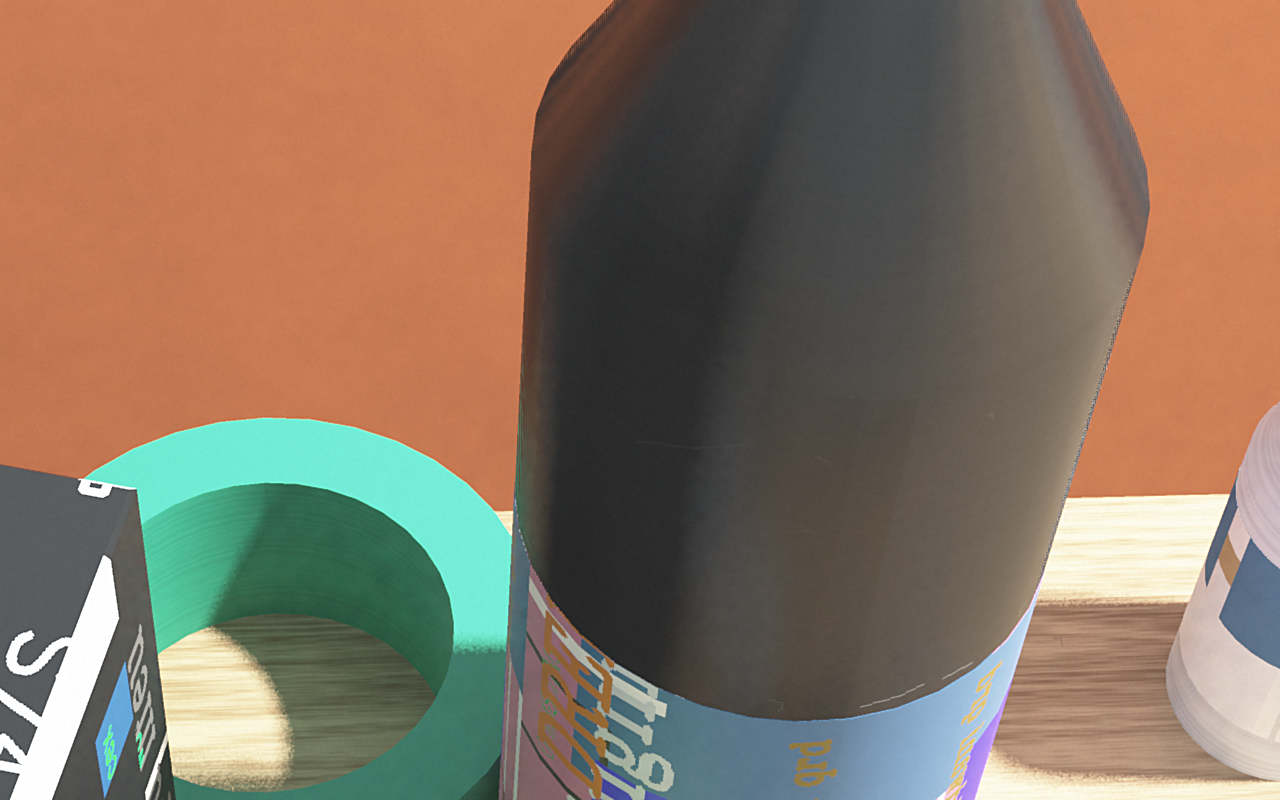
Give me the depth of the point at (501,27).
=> 89.7 cm
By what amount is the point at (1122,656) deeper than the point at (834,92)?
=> 27.6 cm
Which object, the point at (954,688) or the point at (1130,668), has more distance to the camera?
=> the point at (1130,668)
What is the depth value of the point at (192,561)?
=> 58.5 cm
